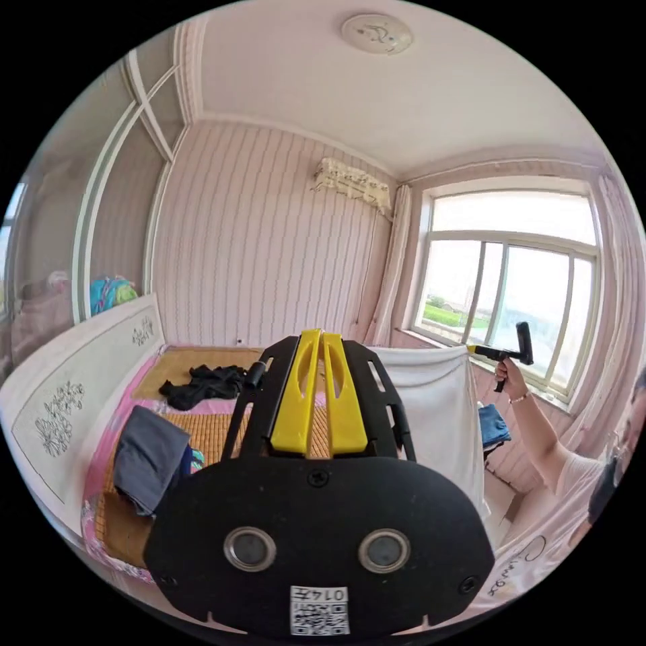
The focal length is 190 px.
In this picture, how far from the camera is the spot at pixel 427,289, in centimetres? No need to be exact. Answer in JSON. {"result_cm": 236}
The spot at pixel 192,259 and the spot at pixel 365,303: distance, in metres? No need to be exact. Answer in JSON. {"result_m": 2.18}
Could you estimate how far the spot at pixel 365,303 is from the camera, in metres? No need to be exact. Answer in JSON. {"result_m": 2.62}
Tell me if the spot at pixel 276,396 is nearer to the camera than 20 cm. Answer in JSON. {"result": true}
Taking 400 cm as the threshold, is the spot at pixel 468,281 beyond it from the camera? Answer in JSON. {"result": false}
